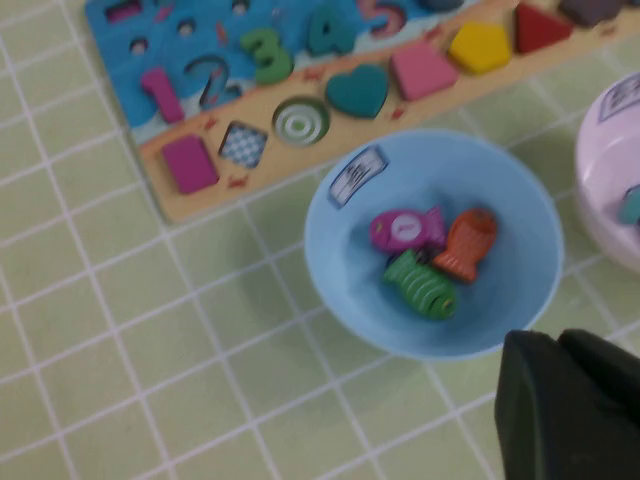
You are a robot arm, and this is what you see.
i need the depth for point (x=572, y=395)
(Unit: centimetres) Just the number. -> 8.6
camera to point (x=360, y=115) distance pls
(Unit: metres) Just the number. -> 0.355
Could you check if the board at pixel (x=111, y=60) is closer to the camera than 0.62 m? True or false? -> True.
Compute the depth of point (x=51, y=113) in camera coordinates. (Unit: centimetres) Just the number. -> 38.5
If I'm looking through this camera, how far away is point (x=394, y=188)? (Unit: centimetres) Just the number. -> 33.6
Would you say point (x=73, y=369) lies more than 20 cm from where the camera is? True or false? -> True.
